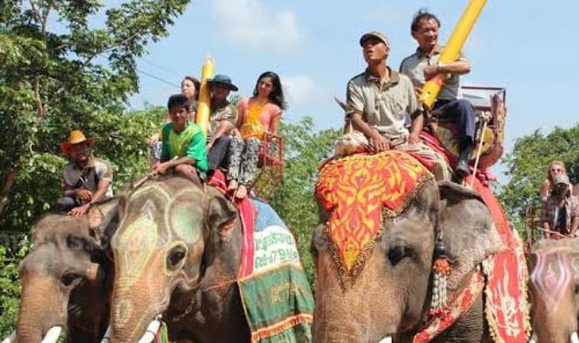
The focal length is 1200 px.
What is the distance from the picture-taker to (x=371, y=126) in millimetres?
7133

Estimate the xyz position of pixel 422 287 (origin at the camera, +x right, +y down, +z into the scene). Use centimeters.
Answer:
(70, 61, 628)

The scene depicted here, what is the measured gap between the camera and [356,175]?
6.40 m

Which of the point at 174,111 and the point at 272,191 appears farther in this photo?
the point at 272,191

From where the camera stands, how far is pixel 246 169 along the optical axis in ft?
30.3

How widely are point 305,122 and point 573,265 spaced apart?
20595mm

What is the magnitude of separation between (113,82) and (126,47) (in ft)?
2.06

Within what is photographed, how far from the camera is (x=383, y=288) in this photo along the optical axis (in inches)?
235

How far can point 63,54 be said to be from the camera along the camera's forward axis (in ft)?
53.8

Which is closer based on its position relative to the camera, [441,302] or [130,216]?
[441,302]

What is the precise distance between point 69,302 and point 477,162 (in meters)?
3.52

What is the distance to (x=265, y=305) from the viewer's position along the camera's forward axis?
8594 mm

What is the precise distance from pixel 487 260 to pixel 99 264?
341 cm

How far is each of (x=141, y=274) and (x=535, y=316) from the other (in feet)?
16.9

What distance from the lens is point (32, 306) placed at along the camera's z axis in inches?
361

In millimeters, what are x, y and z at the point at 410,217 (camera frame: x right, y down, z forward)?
(642, 244, 6328)

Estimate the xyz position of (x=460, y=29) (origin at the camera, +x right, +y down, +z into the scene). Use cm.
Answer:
(116, -97, 812)

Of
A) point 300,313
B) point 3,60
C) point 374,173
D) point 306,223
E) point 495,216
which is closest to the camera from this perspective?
point 374,173

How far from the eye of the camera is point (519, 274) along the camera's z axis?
7680 millimetres

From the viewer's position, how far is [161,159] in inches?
348

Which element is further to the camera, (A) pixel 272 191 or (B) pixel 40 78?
(B) pixel 40 78

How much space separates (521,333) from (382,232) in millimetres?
1753

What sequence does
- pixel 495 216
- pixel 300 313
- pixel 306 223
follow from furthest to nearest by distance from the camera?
pixel 306 223, pixel 300 313, pixel 495 216
